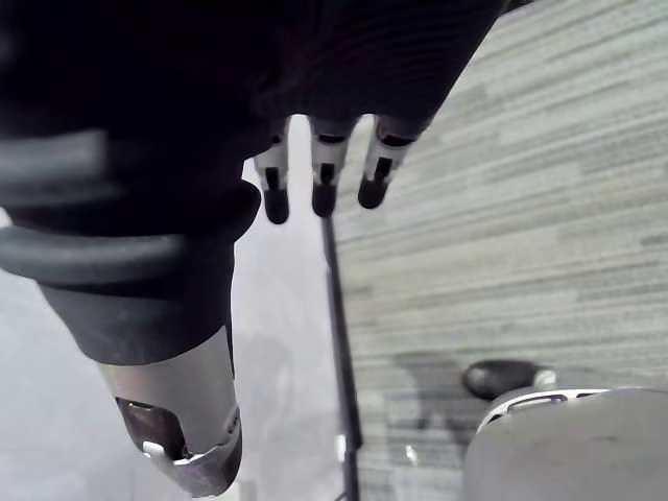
Give me the depth of pixel (372, 480). In centimetres, please. -> I'd estimate 54.6 centimetres.
I'd like to know the distance between pixel (585, 179) and pixel (306, 265). In centimetres, please. -> roughly 46.3 centimetres
distance camera pixel (306, 265)
In centimetres, please. -> Maybe 56.7 centimetres.
Tell me whether pixel (323, 165) is closer to the camera than pixel (262, 273). -> Yes.
Given pixel (246, 260) and pixel (557, 101), return the one farther from the camera. -> Pixel (557, 101) is the more distant one.
the depth at pixel (585, 179) (centimetres)? -> About 48.4 centimetres from the camera.
How far do you reckon pixel (557, 101) is from pixel (323, 165) (centimetres)? -> Straight line: 59.0 centimetres.
